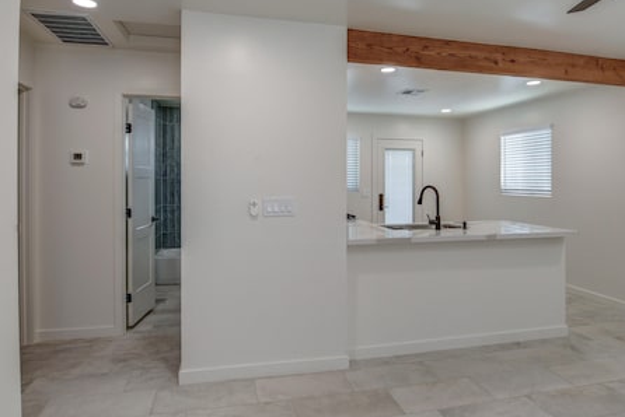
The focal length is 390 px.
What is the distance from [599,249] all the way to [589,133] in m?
1.38

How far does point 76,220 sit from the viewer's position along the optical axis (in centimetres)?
360

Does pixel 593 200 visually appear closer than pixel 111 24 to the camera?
No

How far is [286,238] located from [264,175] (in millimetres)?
483

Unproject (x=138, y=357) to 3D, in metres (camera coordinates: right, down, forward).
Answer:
(-1.37, 1.17, 3.26)

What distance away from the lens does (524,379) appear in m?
2.82

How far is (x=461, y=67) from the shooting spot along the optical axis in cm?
314

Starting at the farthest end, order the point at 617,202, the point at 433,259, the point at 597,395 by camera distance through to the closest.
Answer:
the point at 617,202
the point at 433,259
the point at 597,395

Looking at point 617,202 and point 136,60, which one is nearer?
point 136,60

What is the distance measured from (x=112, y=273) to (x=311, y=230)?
6.57 ft

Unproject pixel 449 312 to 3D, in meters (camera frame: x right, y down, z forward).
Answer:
(1.16, 0.88, 3.38)

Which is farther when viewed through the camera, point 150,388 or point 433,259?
point 433,259

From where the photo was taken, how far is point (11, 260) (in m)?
1.57

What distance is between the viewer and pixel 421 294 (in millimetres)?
3309

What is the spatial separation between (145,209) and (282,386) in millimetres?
2426

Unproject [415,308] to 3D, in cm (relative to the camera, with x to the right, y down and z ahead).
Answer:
(86, 82, 330)

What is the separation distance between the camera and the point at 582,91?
458 cm

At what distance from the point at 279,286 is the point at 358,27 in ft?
6.55

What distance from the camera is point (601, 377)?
2.84 meters

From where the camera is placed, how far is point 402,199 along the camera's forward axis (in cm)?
688

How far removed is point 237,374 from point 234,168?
1440 mm

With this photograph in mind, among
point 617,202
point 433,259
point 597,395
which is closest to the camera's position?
point 597,395

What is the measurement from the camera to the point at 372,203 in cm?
665
